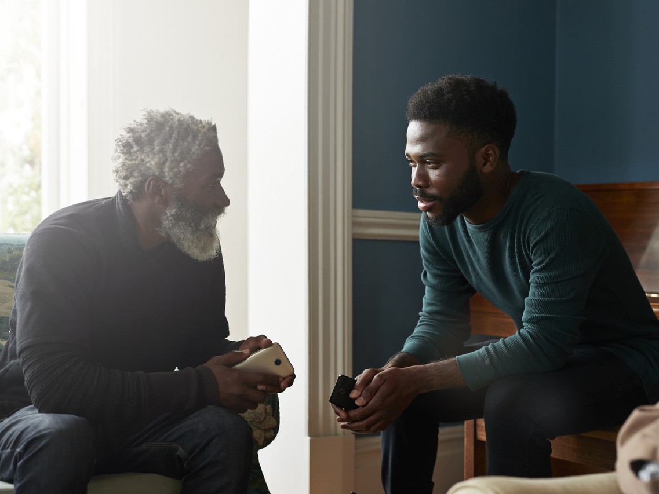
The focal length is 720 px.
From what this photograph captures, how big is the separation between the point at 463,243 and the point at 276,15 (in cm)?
110

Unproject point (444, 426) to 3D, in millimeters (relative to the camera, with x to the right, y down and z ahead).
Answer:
(415, 650, 2625)

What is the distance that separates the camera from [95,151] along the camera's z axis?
278cm

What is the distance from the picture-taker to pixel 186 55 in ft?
9.91

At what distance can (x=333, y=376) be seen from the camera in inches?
93.1

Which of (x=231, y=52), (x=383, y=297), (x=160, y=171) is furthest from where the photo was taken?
(x=231, y=52)

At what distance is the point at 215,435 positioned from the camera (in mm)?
1434

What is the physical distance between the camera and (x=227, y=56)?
3.12 meters

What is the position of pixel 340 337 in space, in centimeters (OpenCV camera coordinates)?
(4, 30, 238)

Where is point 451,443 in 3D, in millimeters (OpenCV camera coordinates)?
(442, 714, 2637)

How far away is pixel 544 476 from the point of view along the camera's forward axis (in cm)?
158

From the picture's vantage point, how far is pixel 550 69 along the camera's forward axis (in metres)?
2.95

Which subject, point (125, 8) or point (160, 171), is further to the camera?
point (125, 8)

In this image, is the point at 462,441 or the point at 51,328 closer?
the point at 51,328

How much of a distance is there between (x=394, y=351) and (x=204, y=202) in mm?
1130

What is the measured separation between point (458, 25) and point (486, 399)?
158 centimetres

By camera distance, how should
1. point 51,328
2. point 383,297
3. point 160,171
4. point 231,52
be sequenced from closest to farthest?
point 51,328
point 160,171
point 383,297
point 231,52

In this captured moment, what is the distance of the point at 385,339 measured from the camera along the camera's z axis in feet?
8.31

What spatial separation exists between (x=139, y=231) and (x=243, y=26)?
1767 mm

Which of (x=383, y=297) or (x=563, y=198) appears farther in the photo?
(x=383, y=297)

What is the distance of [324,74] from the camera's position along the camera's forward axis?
2346mm

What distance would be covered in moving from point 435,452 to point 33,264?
107 cm

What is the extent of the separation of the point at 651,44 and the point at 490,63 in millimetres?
574
